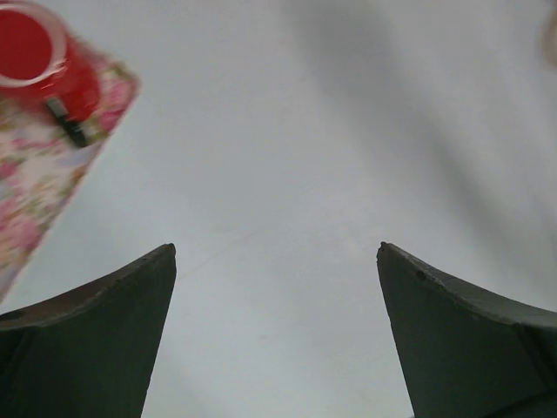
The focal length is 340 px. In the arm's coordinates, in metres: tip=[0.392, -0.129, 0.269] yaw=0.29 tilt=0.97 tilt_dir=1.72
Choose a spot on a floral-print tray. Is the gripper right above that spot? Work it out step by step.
Floral-print tray: pixel (43, 169)
Spot straight below the gripper: (237, 242)
Offset right in the picture ≈ -0.205 m
Offset up in the picture ≈ 0.078 m
Picture right, in the arm's axes = (cos(yaw), sin(yaw)) = (cos(0.29), sin(0.29)) = (0.958, 0.286)
Picture up, in the arm's axes = (-sin(yaw), cos(yaw)) = (-0.286, 0.958)
Move = offset right × picture right + offset up × picture up = -0.205 × (0.958, 0.286) + 0.078 × (-0.286, 0.958) = (-0.219, 0.016) m
Goal = tip + move = (0.392, -0.129) + (-0.219, 0.016) = (0.173, -0.113) m
Distance to move = √((-0.219)² + 0.016²) = 0.220 m
Lined up (within 0.02 m)? 0.220 ≥ 0.02, so no
